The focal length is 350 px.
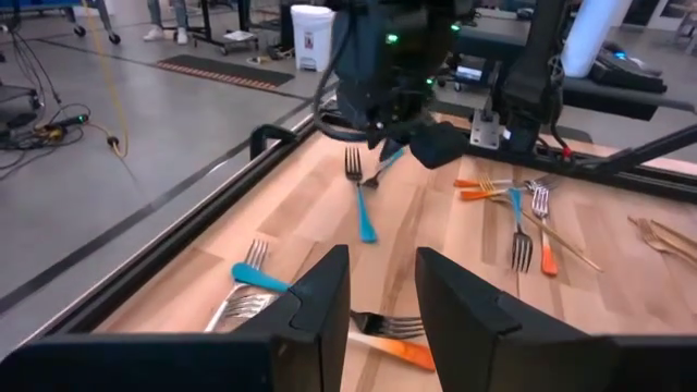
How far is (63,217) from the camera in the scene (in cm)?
165.8

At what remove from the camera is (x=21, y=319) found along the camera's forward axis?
1224mm

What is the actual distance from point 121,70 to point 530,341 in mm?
4232

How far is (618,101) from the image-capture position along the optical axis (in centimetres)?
86.4

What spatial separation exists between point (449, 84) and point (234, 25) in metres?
2.892

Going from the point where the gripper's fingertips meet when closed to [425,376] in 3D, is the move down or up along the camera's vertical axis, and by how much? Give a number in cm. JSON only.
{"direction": "down", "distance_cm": 12.9}

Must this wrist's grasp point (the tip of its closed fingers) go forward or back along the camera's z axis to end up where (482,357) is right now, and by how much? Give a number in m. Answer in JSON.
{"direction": "back", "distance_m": 0.045}

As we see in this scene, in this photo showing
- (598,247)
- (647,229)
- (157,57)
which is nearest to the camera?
(598,247)

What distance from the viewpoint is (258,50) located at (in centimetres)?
423.3

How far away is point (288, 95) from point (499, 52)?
101.10 inches

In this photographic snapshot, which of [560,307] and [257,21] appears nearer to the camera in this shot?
[560,307]

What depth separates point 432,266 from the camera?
90mm

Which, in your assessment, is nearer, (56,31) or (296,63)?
(296,63)

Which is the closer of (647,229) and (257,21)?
(647,229)

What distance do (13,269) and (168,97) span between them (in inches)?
76.64

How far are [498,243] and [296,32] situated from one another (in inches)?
143.07

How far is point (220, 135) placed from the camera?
2478mm

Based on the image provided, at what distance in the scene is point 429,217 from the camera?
18.75 inches

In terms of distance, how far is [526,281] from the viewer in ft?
1.288

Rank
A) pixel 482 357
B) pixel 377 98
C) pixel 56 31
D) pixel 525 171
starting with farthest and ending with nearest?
pixel 56 31 > pixel 525 171 > pixel 377 98 > pixel 482 357

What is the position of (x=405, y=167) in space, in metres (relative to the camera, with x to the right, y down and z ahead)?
(0.089, -0.053, 0.585)

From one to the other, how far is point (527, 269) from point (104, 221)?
6.122ft

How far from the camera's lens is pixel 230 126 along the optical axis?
2603mm

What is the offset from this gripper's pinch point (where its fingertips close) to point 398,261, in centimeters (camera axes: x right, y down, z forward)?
(4.3, 5.2, 29.3)

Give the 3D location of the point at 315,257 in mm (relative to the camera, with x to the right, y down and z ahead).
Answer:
(-41, 65, 398)

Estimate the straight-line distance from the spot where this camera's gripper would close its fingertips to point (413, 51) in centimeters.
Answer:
26.2

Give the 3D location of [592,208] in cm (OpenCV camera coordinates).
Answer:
(36.3, 1.4, 52.7)
